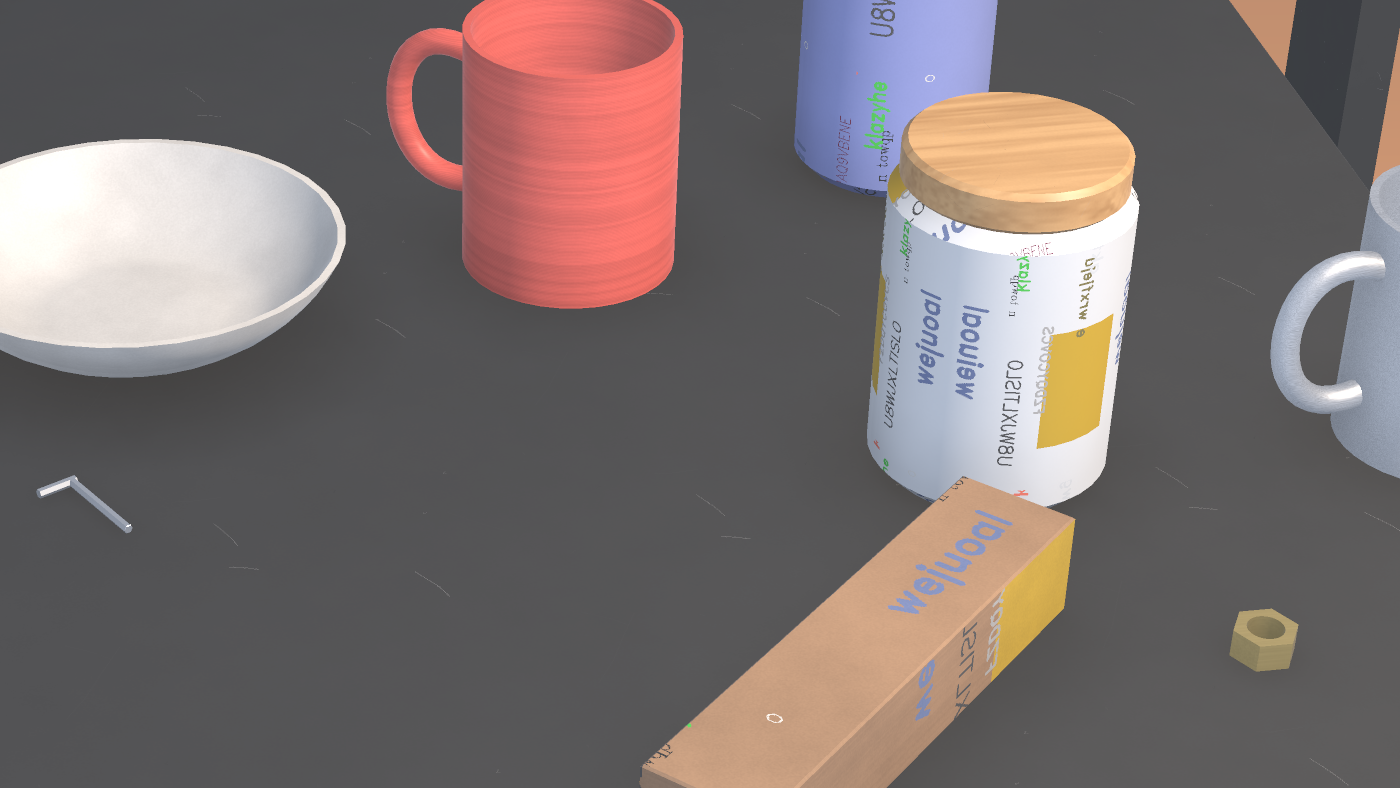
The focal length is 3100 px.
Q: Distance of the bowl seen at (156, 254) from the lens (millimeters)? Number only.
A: 1183
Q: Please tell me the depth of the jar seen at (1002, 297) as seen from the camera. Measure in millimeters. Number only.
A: 1011
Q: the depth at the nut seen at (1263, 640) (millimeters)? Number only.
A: 990
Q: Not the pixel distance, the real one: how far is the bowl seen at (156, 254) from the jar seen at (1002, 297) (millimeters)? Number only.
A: 352
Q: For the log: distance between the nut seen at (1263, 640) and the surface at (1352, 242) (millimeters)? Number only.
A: 297
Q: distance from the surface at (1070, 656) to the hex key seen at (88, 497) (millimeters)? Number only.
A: 333
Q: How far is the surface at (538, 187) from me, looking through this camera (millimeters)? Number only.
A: 1144
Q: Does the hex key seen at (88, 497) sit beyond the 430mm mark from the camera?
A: Yes.
